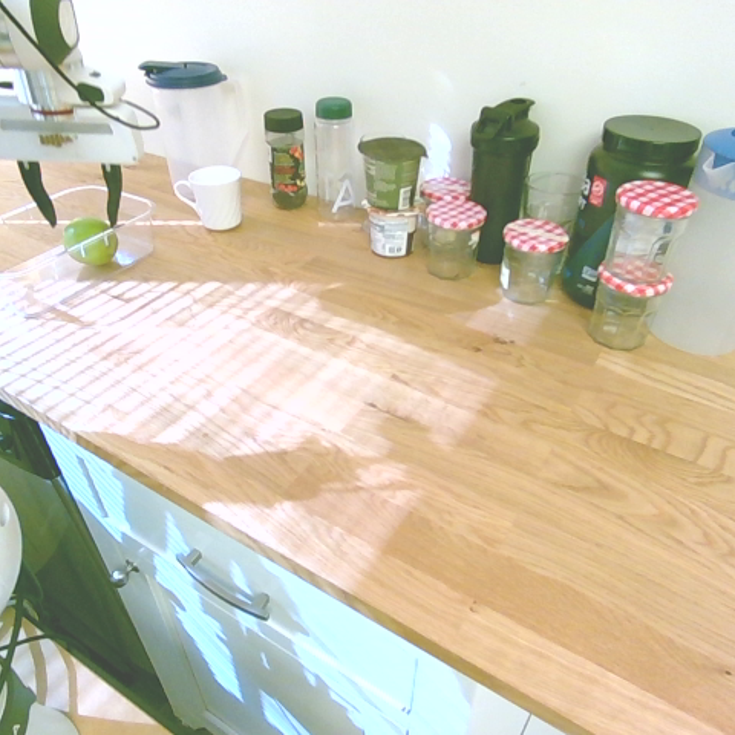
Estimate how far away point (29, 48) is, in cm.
63.1
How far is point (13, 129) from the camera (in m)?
0.780
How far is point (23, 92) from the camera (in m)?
0.735
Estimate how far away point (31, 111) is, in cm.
76.3
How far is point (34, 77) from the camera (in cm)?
72.2
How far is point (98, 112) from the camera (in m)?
0.763
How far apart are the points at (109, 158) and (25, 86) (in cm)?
12.1
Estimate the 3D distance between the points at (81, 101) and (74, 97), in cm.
0.9
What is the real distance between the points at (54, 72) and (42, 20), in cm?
11.2
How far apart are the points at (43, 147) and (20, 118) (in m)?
0.041
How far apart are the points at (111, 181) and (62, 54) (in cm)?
19.3
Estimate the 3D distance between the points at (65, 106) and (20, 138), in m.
0.081
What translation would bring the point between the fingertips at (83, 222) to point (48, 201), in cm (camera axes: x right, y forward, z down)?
-3.9, -2.4, -2.5
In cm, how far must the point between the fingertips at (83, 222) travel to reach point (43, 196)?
6.0
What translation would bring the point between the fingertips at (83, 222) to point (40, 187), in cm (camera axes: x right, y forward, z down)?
-4.0, -4.3, -3.8
